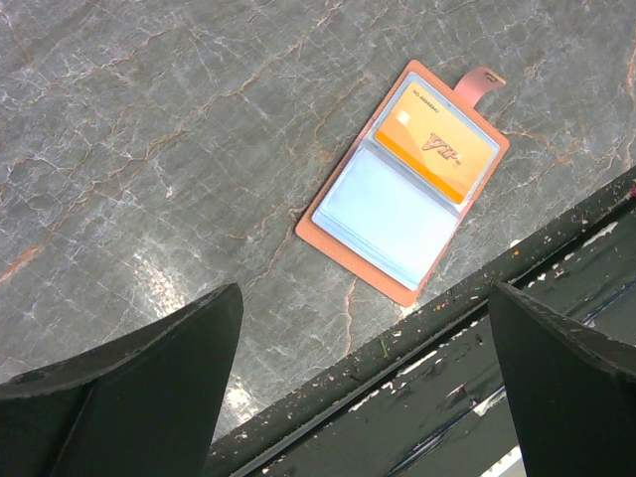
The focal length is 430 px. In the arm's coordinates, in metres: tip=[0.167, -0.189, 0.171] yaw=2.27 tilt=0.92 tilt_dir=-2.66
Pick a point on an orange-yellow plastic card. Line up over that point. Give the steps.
Orange-yellow plastic card: at (437, 151)
Where the gripper would land: (301, 268)
Error right in the image ≈ 0.101 m
Error up in the image ≈ 0.088 m
Image right, in the arm's axes = (cos(yaw), sin(yaw)) = (cos(2.27), sin(2.27)) = (-0.644, 0.765)
Image up, in the arm's axes = (-sin(yaw), cos(yaw)) = (-0.765, -0.644)
Move = error right · image right + error up · image up = 0.101 · (-0.644, 0.765) + 0.088 · (-0.765, -0.644) = (-0.132, 0.021) m
Target = tip + move = (0.167, -0.189) + (-0.132, 0.021) = (0.035, -0.168) m
Length of the move = √((-0.132)² + 0.021²) = 0.134 m
Lined up to begin with (within 0.02 m)? 0.134 ≥ 0.02, so no
